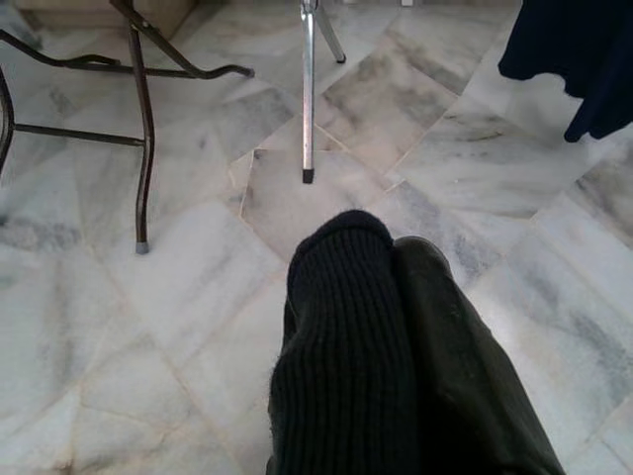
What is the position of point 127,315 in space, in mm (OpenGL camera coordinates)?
(-364, -160, -777)

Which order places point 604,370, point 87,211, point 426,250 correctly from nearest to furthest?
point 426,250 → point 604,370 → point 87,211

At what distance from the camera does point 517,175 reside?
33.92 inches

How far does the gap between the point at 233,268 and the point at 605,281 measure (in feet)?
2.282

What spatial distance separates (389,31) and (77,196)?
965 millimetres

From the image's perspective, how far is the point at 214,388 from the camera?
689mm

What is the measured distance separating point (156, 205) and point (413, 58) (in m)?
0.785

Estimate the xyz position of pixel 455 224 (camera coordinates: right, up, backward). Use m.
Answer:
(0.287, 0.017, -0.811)

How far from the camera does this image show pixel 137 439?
66.0 cm

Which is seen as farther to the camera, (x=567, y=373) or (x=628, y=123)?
(x=628, y=123)

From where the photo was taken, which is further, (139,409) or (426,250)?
(139,409)

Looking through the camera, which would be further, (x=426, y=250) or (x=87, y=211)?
(x=87, y=211)

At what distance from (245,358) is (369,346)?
2.274 ft

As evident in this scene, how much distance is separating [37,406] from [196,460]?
314mm

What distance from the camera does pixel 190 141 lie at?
1.011 metres

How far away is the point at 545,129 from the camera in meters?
0.924

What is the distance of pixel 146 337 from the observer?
2.455 feet

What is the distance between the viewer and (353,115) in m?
1.004

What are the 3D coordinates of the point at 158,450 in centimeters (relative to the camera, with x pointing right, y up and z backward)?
(-25.2, -35.4, -64.8)

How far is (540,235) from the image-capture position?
780 millimetres

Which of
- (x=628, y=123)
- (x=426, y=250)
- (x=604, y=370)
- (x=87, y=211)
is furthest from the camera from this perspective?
(x=87, y=211)

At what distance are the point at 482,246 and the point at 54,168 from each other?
102.5 centimetres

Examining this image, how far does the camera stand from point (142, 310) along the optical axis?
77.9cm
